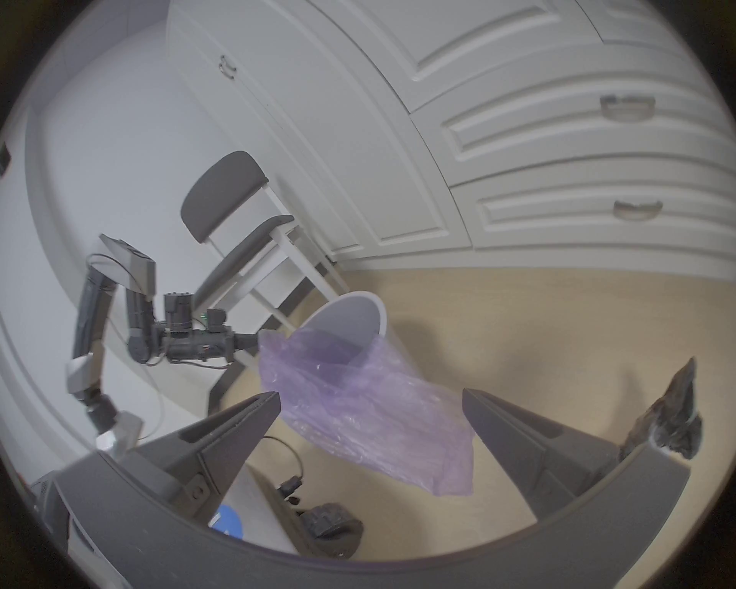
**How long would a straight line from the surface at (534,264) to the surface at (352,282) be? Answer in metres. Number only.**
0.763

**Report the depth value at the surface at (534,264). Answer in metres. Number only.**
0.411

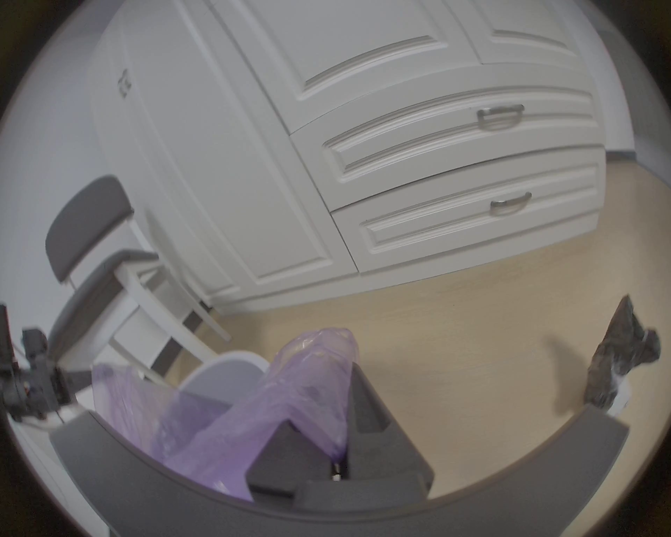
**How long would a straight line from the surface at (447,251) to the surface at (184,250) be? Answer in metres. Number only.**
0.884

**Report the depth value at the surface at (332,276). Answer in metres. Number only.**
0.511

